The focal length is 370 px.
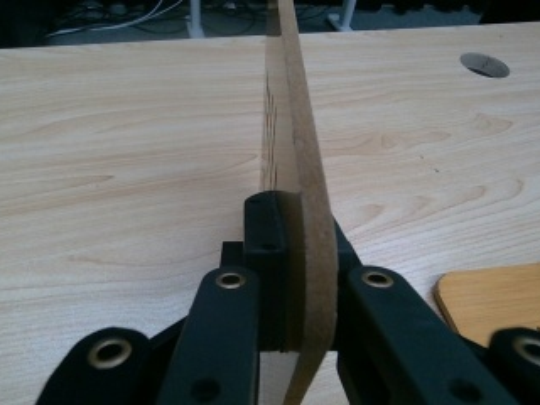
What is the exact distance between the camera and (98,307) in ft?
0.570

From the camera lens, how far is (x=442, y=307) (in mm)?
196

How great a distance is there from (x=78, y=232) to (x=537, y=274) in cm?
26.0

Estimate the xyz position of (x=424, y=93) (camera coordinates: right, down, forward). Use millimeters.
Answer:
(138, -98, 338)

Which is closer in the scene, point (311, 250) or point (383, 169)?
point (311, 250)

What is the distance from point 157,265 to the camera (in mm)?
193

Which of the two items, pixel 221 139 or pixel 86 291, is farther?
pixel 221 139

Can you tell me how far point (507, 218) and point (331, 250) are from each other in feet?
0.761

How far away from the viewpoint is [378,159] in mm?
272

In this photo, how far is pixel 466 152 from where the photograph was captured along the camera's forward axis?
29.1 centimetres

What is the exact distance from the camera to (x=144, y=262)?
193 millimetres

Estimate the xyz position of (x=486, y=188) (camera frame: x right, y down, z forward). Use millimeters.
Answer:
(152, -10, 267)

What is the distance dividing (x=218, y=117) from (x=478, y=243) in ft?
0.644

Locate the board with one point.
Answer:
(292,127)

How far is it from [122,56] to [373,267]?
317 mm

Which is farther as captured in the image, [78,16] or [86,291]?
[78,16]

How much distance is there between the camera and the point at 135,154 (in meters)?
0.243

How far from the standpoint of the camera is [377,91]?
330 mm
